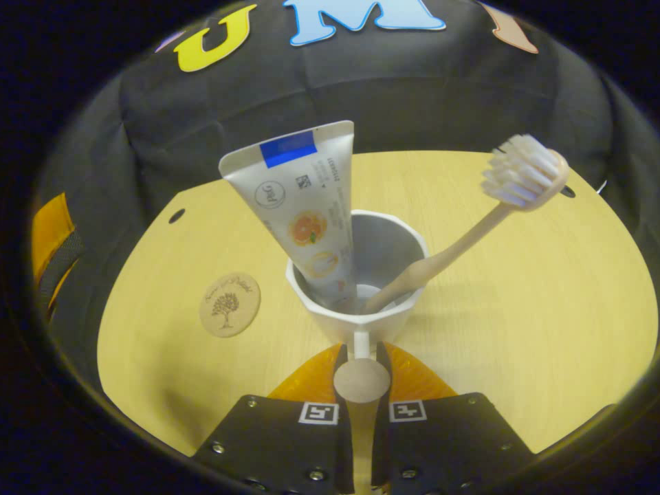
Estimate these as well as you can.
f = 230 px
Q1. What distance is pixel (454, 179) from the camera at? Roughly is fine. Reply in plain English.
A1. Maybe 11 inches.

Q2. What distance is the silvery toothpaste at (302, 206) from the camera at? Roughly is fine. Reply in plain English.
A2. Maybe 3 inches.

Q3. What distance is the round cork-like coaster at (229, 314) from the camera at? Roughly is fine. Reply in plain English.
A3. Maybe 9 inches.

